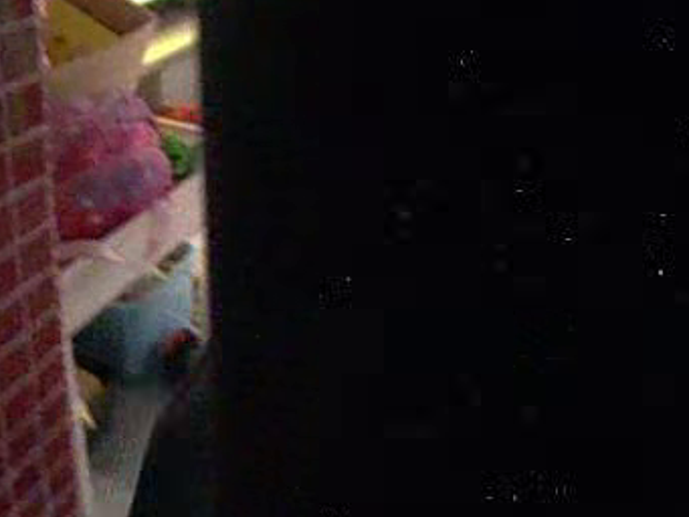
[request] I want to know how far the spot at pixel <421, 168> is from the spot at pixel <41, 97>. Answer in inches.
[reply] 28.4
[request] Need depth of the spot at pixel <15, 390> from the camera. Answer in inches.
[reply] 30.6
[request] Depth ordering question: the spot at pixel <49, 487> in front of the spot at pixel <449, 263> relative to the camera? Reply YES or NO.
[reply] NO
